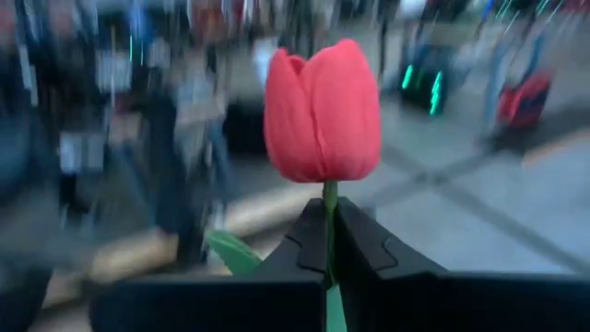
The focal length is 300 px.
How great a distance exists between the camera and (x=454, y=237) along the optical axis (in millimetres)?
1799

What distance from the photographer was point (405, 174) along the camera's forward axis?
2.45 meters

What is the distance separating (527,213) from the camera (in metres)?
1.88

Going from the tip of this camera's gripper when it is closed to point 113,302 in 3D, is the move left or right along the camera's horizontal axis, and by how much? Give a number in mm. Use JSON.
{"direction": "left", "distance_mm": 32}

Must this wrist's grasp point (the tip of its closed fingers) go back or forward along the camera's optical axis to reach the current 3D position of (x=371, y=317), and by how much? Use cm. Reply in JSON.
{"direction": "back", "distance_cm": 4.5}

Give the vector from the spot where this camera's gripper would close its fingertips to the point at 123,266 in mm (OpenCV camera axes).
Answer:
(-423, 225, 609)

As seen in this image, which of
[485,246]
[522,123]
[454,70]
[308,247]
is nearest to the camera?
[308,247]

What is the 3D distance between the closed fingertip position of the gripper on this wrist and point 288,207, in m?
0.73

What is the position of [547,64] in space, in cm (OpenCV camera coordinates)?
(275.5, -109.8, 324.5)

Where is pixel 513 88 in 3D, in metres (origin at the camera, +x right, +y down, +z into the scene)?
(2.218, -0.770, 3.020)

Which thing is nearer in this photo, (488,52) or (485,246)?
(485,246)

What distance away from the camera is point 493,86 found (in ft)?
10.16

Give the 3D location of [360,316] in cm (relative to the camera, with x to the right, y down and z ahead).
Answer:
(1.6, 3.6, 7.1)

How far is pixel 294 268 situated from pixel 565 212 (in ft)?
8.05

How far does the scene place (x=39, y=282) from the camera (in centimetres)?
65.7

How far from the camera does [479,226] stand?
6.071 ft

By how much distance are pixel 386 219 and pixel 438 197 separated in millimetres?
441

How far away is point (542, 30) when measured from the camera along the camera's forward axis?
303.4 centimetres

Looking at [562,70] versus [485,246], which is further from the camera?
[562,70]

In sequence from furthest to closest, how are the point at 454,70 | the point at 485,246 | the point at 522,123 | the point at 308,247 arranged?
1. the point at 454,70
2. the point at 522,123
3. the point at 485,246
4. the point at 308,247

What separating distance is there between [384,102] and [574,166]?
85.18 inches

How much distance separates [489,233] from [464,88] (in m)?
2.74

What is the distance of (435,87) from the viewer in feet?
11.34

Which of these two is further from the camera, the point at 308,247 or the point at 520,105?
the point at 520,105

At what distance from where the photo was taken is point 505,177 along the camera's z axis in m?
2.23

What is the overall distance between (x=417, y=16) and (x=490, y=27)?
0.90 meters

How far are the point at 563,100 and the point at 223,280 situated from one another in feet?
14.35
